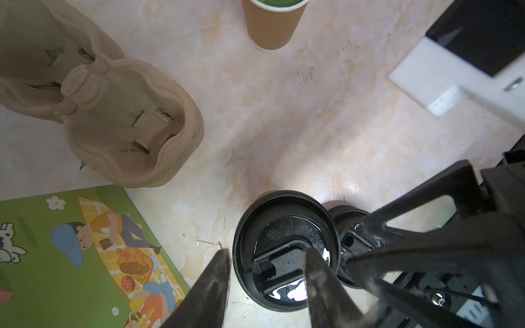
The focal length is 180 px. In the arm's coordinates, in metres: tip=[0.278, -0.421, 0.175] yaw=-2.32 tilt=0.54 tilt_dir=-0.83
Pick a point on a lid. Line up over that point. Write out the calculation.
Lid: pixel (285, 224)
Spot straight below the gripper: (260, 233)
Gap right in the picture ~ 0.019 m
Gap up in the picture ~ 0.006 m
Picture right, in the arm's axes = (cos(yaw), sin(yaw)) = (cos(-2.32), sin(-2.32)) = (-0.681, -0.732)
Picture up, in the arm's axes = (-sin(yaw), cos(yaw)) = (0.732, -0.681)
Move = gap right * picture right + gap up * picture up = 0.019 * (-0.681, -0.732) + 0.006 * (0.732, -0.681) = (-0.009, -0.018) m
New position = tip + move = (0.278, -0.421) + (-0.009, -0.018) = (0.269, -0.439) m
Length of the move = sqrt((-0.009)**2 + (-0.018)**2) = 0.02012 m
Lined up before moving (within 0.02 m)? 0.02012 >= 0.02, so no
